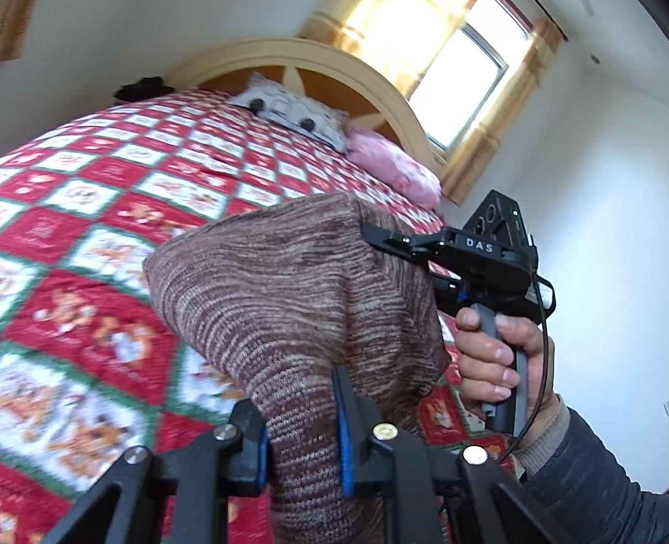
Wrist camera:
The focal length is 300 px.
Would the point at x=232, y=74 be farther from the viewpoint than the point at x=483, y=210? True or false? true
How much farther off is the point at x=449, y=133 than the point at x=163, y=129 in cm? approx. 129.3 cm
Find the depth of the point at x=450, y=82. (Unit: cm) approx. 165.2 cm
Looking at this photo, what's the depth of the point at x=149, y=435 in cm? approx. 15.6 cm
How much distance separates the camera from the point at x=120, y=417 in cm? approx. 15.1 cm
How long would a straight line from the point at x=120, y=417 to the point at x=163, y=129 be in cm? approx. 70.5 cm
